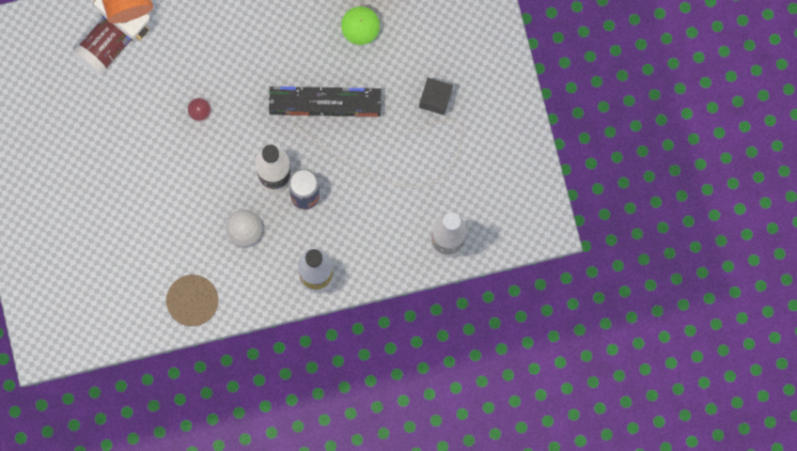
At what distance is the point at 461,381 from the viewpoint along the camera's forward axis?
205.85 inches

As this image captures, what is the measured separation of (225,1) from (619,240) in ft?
4.22

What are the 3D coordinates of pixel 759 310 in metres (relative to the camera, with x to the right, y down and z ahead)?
(0.801, 0.188, 5.264)

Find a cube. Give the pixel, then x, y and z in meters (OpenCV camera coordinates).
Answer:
(435,96), at (0.067, -0.235, 4.319)

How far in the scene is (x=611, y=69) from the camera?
5.35 meters

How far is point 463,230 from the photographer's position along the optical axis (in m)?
4.17

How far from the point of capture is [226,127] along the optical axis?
14.284ft

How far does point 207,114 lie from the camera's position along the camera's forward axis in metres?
4.33

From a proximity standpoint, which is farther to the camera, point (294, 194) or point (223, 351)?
point (223, 351)

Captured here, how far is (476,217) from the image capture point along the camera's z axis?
4.33 meters

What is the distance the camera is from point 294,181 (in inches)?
165.48

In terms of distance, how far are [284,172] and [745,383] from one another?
148.9 centimetres

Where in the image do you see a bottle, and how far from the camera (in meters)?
(273, 168), 4.166 meters

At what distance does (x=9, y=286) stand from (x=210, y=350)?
3.244 feet

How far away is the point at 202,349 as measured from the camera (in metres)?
5.23

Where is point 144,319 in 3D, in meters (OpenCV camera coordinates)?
(-0.459, 0.171, 4.295)

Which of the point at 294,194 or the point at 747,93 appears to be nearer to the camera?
the point at 294,194

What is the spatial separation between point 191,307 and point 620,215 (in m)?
1.33

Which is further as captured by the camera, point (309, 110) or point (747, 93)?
point (747, 93)
